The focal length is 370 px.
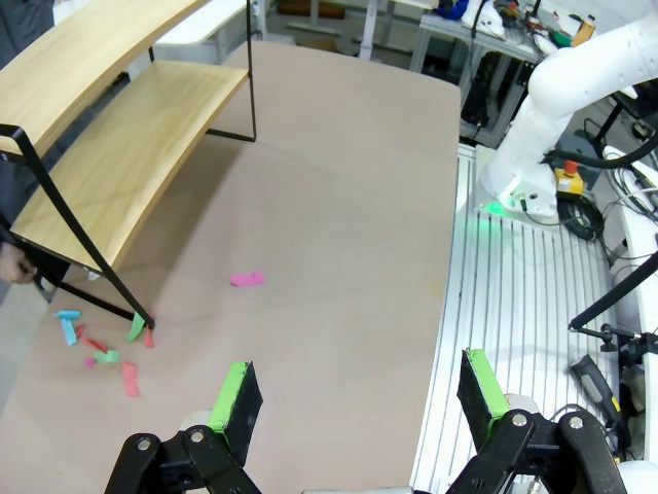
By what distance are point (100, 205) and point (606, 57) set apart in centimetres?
81.6

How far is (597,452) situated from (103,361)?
0.558m

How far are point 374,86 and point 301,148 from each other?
292 mm

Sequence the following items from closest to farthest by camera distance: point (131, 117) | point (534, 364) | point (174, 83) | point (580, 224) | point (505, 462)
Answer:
point (505, 462), point (131, 117), point (174, 83), point (534, 364), point (580, 224)

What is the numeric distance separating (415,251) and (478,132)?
1728 millimetres

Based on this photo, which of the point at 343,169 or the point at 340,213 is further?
the point at 343,169

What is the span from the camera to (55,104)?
0.230m

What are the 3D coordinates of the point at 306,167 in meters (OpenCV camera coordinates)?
(-0.049, -0.158, 0.670)

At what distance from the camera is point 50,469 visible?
0.349 metres

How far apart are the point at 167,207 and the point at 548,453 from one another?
63.5cm

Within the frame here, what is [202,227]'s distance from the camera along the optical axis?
58.1cm

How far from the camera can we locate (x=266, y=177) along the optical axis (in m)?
0.649

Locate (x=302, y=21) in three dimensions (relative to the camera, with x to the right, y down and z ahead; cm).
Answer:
(-27.8, -207.1, 288.0)

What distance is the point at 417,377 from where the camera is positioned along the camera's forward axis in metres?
0.488

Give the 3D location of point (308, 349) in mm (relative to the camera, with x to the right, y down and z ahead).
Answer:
(-34, 129, 495)

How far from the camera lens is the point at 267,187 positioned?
636mm

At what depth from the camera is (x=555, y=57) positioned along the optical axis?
1.800ft

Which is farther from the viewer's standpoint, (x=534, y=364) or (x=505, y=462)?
(x=534, y=364)

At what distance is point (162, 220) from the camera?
0.581 metres

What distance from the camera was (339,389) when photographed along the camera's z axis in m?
0.471

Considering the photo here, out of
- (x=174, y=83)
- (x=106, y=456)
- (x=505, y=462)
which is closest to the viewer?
(x=505, y=462)

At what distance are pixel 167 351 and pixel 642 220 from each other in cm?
113.2

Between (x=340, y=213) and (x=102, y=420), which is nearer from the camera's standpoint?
(x=102, y=420)
